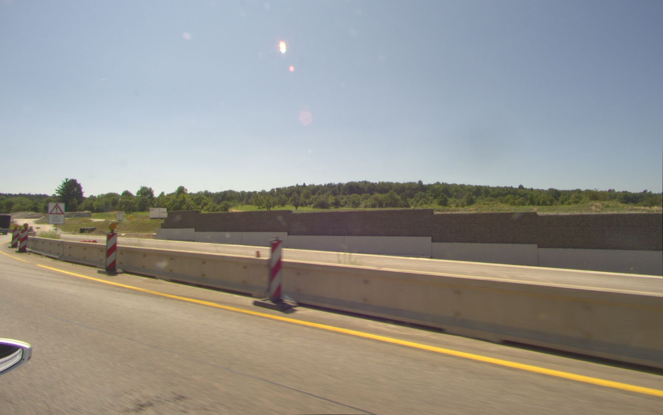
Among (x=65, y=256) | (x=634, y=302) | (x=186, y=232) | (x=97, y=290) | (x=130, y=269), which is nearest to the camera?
(x=97, y=290)

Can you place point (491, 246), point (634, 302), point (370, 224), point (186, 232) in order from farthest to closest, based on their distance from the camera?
point (186, 232), point (370, 224), point (491, 246), point (634, 302)

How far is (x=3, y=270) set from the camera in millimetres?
10382

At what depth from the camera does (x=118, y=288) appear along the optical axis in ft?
25.9

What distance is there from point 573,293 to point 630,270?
18315 millimetres

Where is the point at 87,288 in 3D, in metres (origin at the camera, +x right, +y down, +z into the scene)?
(-5.59, 1.65, 7.74)

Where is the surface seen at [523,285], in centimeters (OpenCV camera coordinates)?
(1038, 372, 1840)

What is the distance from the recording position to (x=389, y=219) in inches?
1577

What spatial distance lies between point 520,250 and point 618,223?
790cm

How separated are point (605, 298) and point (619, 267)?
18.3 m

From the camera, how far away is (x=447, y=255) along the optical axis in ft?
119

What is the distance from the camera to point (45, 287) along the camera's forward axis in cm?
790

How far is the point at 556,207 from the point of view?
77075mm

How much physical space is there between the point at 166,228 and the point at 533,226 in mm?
57521

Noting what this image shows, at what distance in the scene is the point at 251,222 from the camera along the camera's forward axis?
169ft

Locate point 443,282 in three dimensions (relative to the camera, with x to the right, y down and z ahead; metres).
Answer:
(6.07, 3.59, 18.49)

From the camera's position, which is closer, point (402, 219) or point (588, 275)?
point (588, 275)

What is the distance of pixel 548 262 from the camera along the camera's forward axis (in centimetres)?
3151

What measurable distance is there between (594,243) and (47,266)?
37812 millimetres

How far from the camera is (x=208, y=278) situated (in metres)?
8.17

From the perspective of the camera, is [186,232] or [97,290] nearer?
[97,290]

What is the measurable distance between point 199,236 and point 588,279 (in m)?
52.6

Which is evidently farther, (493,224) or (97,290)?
(493,224)
